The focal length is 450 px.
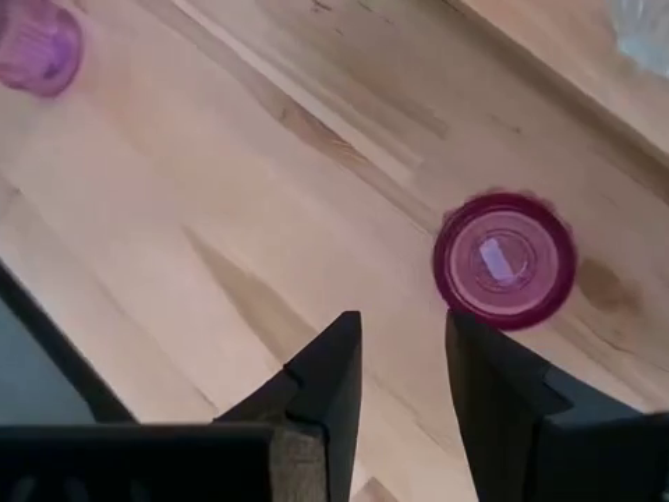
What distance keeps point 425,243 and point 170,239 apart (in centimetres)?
16.3

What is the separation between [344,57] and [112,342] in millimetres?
238

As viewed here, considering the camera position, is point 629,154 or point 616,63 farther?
point 629,154

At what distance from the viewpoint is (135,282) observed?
30.6 cm

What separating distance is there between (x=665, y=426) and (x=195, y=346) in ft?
0.919

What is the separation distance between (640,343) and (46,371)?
376 mm

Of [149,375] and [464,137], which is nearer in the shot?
[464,137]

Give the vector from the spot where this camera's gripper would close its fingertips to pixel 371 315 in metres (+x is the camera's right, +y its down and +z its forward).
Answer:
(0.004, 0.017, 0.140)

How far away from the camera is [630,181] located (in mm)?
202

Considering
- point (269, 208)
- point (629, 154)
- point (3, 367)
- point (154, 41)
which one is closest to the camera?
point (629, 154)

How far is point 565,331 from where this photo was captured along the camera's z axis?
0.698ft

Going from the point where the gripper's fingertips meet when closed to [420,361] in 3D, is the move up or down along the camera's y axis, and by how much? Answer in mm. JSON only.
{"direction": "down", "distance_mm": 40}

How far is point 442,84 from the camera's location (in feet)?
0.763

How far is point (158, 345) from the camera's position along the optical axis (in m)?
0.300

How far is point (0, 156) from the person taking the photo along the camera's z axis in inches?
13.75

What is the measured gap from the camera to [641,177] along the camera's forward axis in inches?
7.88

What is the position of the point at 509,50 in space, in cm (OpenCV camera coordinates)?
(8.8, -10.0, 22.0)

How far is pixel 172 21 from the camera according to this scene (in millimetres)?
293

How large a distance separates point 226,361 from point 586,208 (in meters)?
0.218

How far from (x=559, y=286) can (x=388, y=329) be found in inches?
5.43

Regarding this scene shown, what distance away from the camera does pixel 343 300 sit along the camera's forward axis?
25.4 cm

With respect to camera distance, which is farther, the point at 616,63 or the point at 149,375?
the point at 149,375

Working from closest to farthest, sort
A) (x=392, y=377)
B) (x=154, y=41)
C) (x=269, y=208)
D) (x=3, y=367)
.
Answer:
(x=392, y=377), (x=269, y=208), (x=154, y=41), (x=3, y=367)

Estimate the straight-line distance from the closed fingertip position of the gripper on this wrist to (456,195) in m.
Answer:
0.139

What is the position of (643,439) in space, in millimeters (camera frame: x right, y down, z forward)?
(29, 17, 40)

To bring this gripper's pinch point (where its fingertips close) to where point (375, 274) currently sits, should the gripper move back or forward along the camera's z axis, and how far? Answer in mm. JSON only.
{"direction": "forward", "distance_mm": 138}

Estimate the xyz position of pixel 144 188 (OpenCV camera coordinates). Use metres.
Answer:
(-0.124, -0.041, 0.302)
